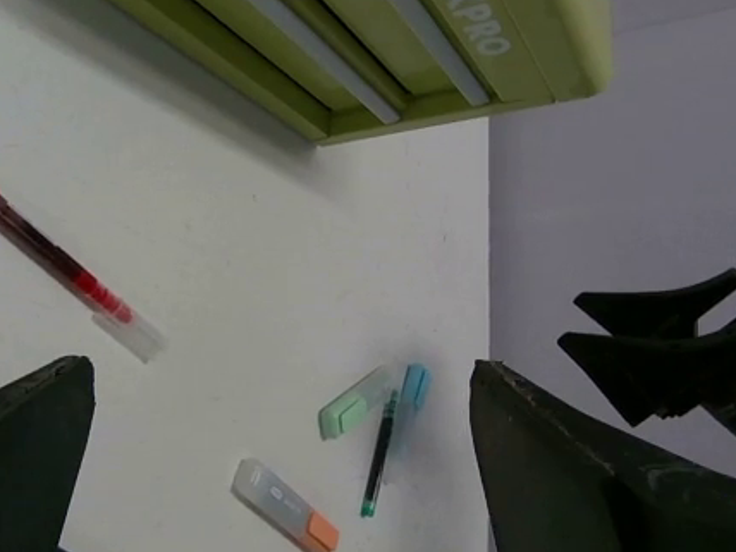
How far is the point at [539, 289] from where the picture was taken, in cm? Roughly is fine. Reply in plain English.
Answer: The point at [539, 289] is at a depth of 91 centimeters.
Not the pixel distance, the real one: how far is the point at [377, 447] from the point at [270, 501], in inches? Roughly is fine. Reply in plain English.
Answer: From the point at [377, 447] to the point at [270, 501] it is 6 inches.
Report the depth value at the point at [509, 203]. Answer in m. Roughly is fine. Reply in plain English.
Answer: Relative to the camera, the point at [509, 203] sits at a depth of 0.95 meters.
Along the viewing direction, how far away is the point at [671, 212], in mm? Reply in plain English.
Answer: From the lens, the point at [671, 212] is about 858 millimeters away.
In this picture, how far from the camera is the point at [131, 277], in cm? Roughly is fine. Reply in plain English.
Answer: Along the camera's viewing axis, the point at [131, 277] is 34 centimeters out.
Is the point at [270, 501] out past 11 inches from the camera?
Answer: Yes.
